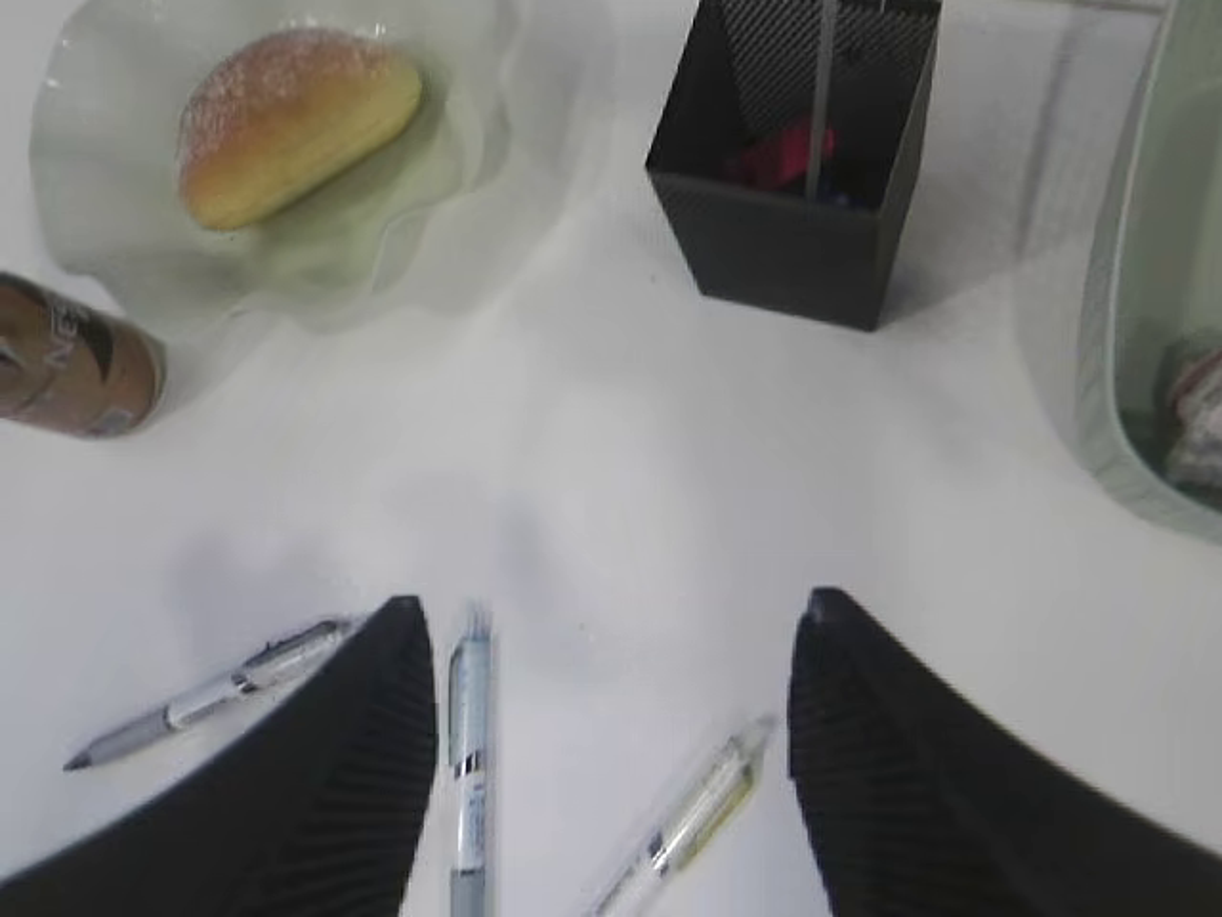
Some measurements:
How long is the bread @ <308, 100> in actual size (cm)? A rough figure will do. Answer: roughly 10 centimetres
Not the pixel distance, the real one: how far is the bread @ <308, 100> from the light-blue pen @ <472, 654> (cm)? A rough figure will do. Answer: roughly 23 centimetres
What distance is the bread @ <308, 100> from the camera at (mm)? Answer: roughly 385 millimetres
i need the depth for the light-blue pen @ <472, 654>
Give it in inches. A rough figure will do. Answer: roughly 14 inches
